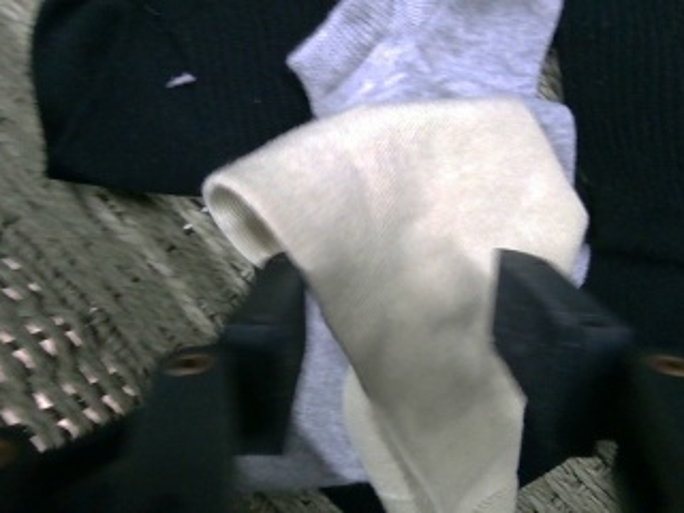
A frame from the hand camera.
(1) I'd like the distance from the camera to the cream sock at pixel (x=411, y=236).
Solution: 10.9 cm
(2) The grey sock at pixel (x=441, y=48) — depth?
Solution: 12.5 cm
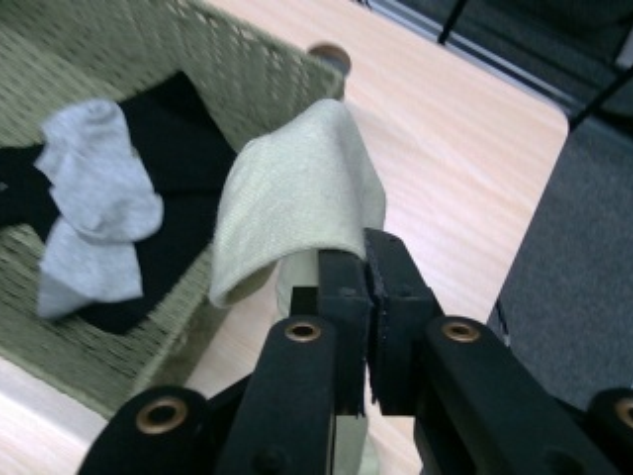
(3) I'd like the distance from the camera to the black garment at pixel (x=186, y=149).
Solution: 38.7 cm
(4) The cream sock at pixel (x=295, y=194) — depth?
Solution: 11.2 cm
